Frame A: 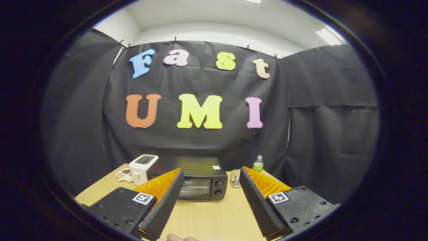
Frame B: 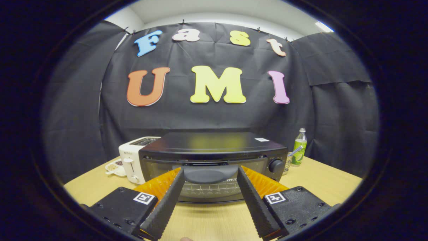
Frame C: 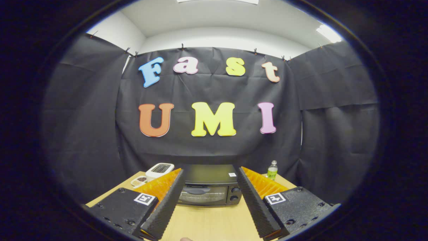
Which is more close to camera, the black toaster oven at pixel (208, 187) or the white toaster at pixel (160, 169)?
The black toaster oven
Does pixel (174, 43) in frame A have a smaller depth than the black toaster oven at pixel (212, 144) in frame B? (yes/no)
No
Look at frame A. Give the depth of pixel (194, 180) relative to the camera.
38.2 centimeters
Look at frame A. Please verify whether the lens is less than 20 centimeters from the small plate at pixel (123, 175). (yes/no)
No
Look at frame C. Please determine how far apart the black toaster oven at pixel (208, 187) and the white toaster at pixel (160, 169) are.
34.0 centimeters
